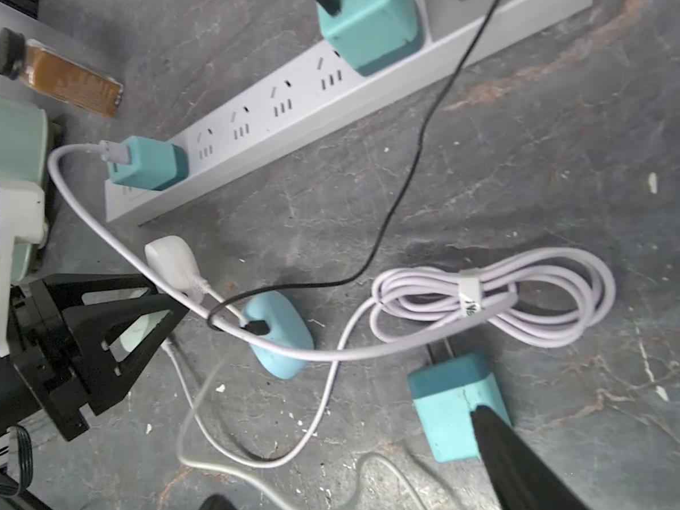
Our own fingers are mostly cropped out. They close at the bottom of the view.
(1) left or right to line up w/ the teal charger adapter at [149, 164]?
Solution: left
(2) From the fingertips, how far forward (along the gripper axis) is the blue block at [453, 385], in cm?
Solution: 9.5
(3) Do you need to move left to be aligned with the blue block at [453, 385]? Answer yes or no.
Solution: no
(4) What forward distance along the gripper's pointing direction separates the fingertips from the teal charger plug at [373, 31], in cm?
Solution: 18.2
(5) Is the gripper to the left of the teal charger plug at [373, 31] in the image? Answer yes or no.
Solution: yes
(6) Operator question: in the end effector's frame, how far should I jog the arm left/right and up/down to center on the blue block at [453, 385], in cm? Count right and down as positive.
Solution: (5.3, 5.6)
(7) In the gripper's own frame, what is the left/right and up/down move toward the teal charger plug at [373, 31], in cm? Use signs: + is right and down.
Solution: (1.1, -10.2)
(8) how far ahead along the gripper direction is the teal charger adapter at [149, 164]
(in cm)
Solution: 25.8
